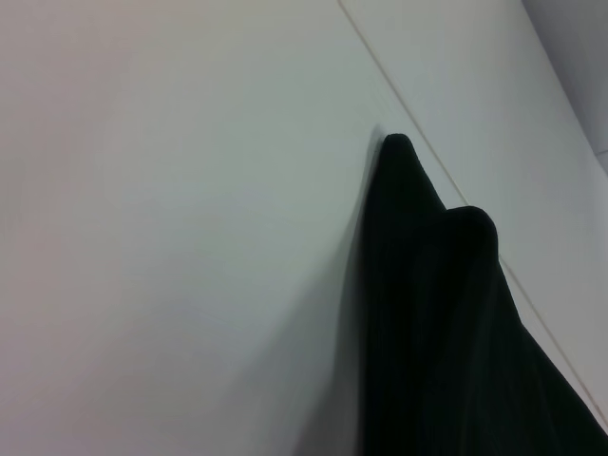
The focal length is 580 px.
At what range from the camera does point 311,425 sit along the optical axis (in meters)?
0.196

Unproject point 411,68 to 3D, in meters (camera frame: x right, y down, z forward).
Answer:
(0.075, -0.107, 0.383)

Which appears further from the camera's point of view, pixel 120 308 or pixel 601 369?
pixel 601 369

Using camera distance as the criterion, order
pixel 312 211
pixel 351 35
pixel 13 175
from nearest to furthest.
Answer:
1. pixel 13 175
2. pixel 312 211
3. pixel 351 35

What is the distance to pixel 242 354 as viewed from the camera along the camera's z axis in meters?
0.180

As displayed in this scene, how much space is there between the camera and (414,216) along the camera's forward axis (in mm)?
284

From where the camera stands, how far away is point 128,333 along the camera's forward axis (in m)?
0.150

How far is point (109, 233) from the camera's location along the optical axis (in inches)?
6.09

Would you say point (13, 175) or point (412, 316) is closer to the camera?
point (13, 175)

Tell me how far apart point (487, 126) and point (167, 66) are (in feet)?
1.186

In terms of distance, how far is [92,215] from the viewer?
0.152 m

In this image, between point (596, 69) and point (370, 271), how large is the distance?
2.631 ft

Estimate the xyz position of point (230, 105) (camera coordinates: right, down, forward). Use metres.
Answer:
(-0.025, -0.046, 0.214)

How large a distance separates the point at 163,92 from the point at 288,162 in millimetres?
63

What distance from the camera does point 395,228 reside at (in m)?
0.273

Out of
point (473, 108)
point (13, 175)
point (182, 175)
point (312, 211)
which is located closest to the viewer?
point (13, 175)

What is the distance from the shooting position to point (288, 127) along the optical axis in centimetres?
24.1

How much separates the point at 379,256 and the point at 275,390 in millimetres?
94

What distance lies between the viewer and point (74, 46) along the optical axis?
0.540 feet

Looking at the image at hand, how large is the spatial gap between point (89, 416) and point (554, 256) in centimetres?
49.2

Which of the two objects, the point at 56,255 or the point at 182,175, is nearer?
the point at 56,255

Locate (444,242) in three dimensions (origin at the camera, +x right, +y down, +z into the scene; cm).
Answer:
(6.9, 0.5, 27.1)

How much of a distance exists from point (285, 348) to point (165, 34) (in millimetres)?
114
